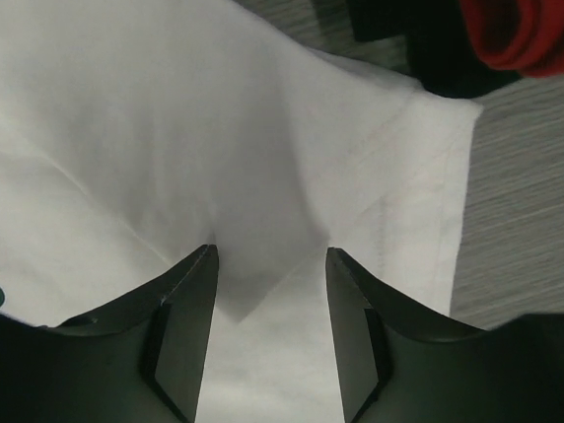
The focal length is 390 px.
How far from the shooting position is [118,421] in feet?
0.216

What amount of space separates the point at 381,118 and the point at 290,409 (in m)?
0.143

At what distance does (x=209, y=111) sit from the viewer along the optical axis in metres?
0.143

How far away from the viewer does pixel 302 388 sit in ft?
0.607

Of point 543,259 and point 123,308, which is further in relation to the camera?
point 543,259

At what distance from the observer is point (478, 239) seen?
0.168 m

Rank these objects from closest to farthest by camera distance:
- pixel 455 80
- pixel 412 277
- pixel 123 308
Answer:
pixel 123 308, pixel 455 80, pixel 412 277

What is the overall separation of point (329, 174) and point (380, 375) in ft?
0.303

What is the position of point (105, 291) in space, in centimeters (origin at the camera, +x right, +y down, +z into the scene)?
(-7.4, 3.4, 16.1)

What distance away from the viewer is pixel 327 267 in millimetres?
154

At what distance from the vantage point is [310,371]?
18.2 centimetres

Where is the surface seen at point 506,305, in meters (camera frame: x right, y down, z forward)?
(0.105, 0.044, 0.180)

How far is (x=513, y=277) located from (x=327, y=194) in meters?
0.096

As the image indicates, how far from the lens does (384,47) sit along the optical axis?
0.141m

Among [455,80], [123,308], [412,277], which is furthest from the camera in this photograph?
[412,277]

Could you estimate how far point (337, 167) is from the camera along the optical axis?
0.153 m

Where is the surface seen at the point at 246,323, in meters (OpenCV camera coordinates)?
(-0.016, 0.050, 0.172)

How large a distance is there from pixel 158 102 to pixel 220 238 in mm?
57

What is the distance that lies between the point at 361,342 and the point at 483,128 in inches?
4.28

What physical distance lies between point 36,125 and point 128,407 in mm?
116

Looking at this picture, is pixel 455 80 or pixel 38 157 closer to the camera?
pixel 455 80

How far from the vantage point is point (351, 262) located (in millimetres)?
124

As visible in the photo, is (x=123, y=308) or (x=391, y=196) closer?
(x=123, y=308)
